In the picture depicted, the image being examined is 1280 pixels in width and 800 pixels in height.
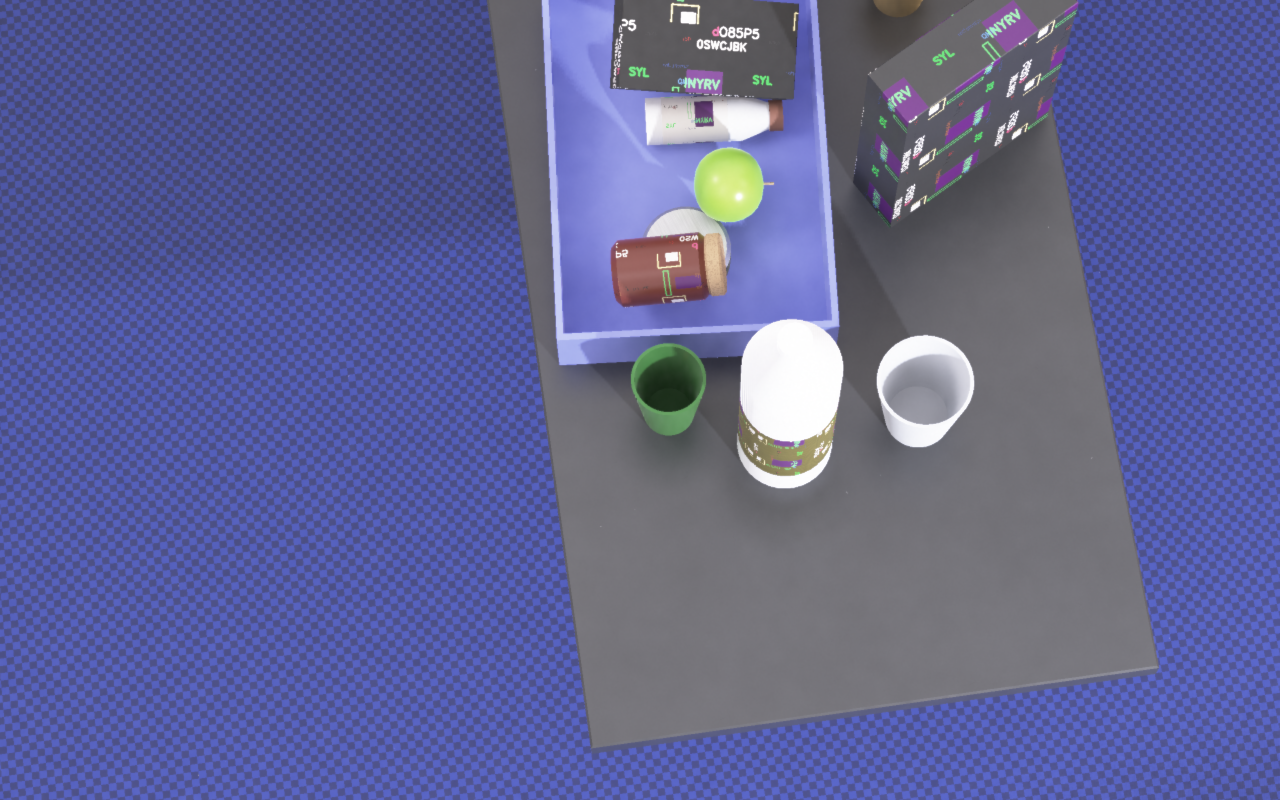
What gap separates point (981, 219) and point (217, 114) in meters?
1.076

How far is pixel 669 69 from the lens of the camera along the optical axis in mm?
3149

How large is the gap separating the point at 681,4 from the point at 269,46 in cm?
90.9

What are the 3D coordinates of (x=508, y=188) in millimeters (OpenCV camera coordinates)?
(-151, -242, 3871)

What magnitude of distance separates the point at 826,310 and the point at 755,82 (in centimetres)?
22.5

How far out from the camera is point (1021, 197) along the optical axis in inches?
126.78

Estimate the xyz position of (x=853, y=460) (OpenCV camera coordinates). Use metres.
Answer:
(0.199, 0.056, 3.146)

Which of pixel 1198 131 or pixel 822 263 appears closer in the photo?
pixel 822 263

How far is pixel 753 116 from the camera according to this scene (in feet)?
10.505

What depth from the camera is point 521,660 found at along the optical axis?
3709 millimetres

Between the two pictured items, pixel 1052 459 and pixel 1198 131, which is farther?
pixel 1198 131

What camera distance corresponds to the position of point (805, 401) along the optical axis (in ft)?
9.533

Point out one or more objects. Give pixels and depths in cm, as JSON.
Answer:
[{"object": "jar", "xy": [668, 269], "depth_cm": 309.7}]

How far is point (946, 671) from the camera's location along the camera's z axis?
3.086 meters

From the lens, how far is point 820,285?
319.3 centimetres

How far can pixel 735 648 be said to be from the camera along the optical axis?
3095 millimetres

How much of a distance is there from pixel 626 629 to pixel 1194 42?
3.992ft
